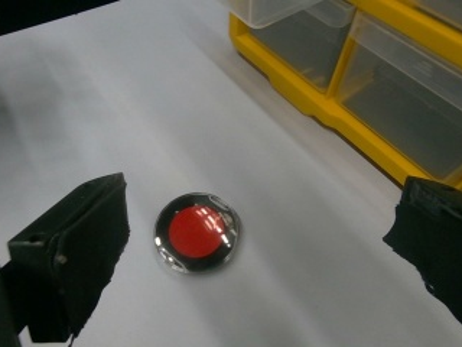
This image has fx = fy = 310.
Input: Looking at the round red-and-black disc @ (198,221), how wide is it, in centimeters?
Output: Something like 5.9 centimeters.
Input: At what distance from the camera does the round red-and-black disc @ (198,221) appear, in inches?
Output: It's 9.1 inches away.
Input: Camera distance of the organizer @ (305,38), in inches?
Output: That's 10.4 inches.
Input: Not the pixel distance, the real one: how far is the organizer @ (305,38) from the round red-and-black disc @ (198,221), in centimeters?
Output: Just about 17.5 centimeters.
